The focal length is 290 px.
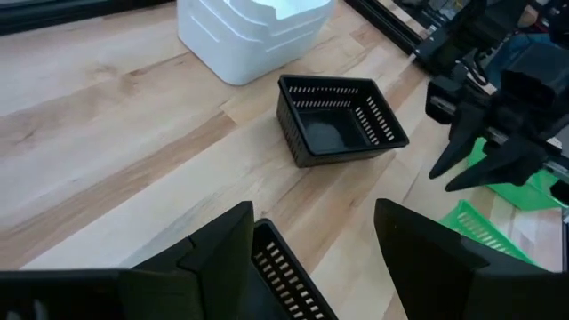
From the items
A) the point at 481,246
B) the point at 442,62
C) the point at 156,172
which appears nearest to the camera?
the point at 481,246

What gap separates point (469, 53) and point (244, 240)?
0.734m

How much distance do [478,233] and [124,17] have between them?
1.805 ft

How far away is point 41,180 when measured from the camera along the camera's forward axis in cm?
24.7

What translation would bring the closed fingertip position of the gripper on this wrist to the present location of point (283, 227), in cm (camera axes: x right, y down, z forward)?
(-1.4, 5.1, 20.4)

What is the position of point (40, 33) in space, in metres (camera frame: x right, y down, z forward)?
(-0.277, -0.146, 0.320)

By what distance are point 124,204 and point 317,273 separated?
202 millimetres

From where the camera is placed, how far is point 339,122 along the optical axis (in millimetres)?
435

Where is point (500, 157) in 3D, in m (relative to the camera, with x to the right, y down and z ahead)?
(0.202, -0.005, 0.269)

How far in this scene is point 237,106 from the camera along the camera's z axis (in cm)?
37.8

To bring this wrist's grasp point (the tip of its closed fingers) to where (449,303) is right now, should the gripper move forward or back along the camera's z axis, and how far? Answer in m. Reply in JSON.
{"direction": "back", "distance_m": 0.046}

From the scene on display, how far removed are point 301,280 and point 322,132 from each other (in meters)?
0.221

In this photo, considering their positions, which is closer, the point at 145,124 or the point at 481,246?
the point at 481,246

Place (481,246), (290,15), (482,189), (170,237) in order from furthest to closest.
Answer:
(482,189), (290,15), (170,237), (481,246)

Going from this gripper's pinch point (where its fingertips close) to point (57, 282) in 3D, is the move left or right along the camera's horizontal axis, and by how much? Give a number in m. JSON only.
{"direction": "left", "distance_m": 0.038}

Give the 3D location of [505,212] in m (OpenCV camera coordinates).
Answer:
(0.373, 0.085, 0.487)

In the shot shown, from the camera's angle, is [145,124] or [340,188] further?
[340,188]

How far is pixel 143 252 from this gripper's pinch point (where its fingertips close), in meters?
0.204

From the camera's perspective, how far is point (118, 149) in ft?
0.942

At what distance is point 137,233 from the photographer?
255mm

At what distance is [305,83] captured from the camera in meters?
0.376

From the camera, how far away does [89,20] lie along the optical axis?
355 mm

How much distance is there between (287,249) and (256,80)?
26.0 cm

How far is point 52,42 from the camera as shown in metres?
0.320

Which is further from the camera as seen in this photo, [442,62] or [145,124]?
[442,62]

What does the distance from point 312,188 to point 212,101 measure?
6.57 inches

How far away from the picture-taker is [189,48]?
0.392 metres
